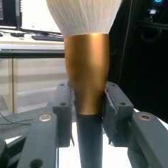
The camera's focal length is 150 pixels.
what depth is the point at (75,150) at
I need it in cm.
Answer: ~39.4 cm
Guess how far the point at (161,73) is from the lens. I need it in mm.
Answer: ~1311 mm
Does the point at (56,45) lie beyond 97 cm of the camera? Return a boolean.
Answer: true
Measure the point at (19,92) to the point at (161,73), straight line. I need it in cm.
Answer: ~129.0 cm
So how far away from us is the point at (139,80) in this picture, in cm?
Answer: ~148.1 cm
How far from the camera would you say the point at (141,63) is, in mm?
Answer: ~1448 mm
